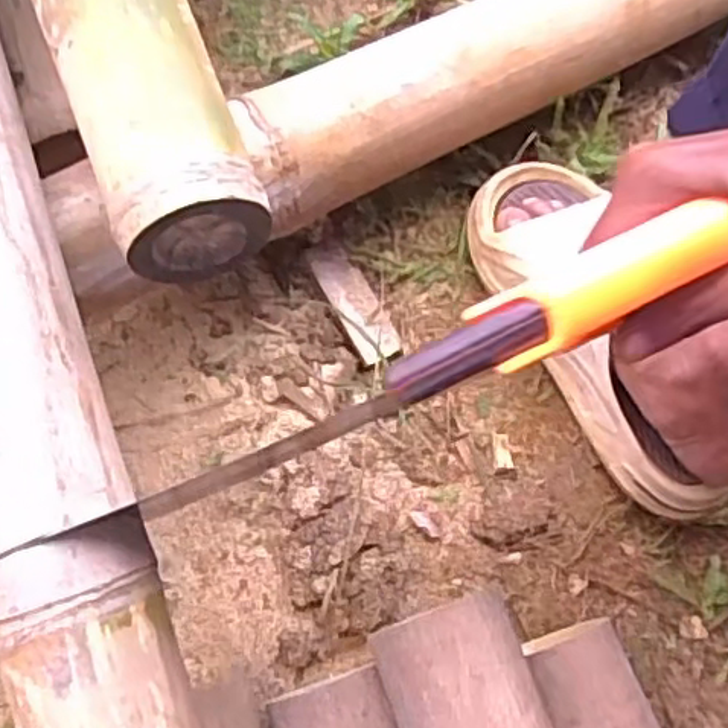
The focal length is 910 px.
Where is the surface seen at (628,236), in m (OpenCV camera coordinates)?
(0.100, -0.049, 0.346)

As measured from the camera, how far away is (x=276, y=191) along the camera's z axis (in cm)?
55.0

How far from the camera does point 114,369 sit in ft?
2.046

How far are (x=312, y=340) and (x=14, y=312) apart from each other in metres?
0.252

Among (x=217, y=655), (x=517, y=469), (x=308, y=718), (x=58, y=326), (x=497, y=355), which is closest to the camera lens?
(x=497, y=355)

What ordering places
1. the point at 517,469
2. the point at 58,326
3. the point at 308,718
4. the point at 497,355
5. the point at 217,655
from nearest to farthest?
the point at 497,355, the point at 58,326, the point at 308,718, the point at 217,655, the point at 517,469

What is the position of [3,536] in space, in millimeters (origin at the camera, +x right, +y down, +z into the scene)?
(-153, 73, 386)

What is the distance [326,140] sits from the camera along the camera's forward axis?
1.828ft

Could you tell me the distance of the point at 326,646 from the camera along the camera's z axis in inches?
22.71

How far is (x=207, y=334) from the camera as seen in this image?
625 mm

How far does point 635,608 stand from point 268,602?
0.241 metres

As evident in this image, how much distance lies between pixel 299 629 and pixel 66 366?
251 millimetres

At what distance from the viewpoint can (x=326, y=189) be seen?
572 mm

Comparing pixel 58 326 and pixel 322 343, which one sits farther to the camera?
pixel 322 343

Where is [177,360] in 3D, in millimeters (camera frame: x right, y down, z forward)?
(-128, -3, 620)

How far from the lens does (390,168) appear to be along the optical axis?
59.8cm

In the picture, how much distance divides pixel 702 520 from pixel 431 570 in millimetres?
186

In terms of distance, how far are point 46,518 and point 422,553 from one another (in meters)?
0.283

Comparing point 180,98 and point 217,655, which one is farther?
point 217,655

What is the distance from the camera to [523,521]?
615mm

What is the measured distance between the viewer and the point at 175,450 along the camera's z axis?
60.3 centimetres

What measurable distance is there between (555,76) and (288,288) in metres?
0.238
